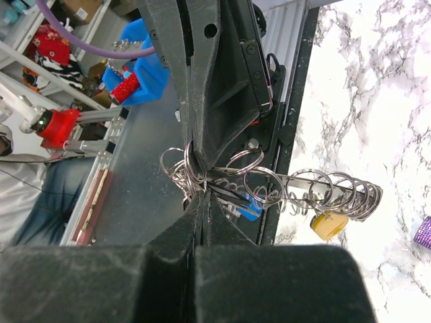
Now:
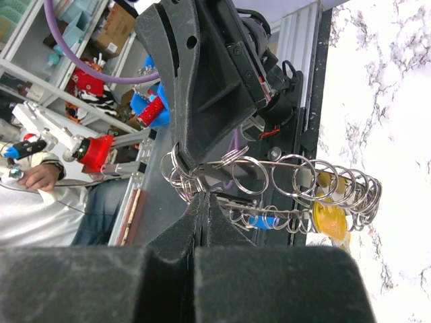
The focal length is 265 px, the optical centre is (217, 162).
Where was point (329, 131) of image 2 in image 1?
[307, 128]
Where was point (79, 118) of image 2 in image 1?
[38, 86]
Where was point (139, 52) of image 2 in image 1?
[111, 23]
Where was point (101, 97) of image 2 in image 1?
[66, 67]
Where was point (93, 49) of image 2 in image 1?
[59, 12]
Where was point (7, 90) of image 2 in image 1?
out of view
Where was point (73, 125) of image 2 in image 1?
[31, 94]
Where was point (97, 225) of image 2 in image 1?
[55, 204]
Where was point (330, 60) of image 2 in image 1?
[313, 58]
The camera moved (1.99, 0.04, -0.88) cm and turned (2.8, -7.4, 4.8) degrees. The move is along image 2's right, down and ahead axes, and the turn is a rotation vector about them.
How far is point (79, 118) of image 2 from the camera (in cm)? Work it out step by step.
Match in image 1: (38, 86)
Lens distortion: small
Without the rotation = (38, 86) rotated by (-2.8, 7.4, -4.8) degrees = (81, 117)
Parallax in x = 81 − 79 = 2 px, too small to triangulate
Depth ≈ 202.6 cm
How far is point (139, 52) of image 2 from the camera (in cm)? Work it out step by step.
Match in image 1: (111, 23)
Lens distortion: small
Without the rotation = (111, 23) rotated by (-2.8, 7.4, -4.8) degrees = (141, 52)
Parallax in x = 141 − 139 = 2 px, too small to triangulate
Depth ≈ 233.8 cm
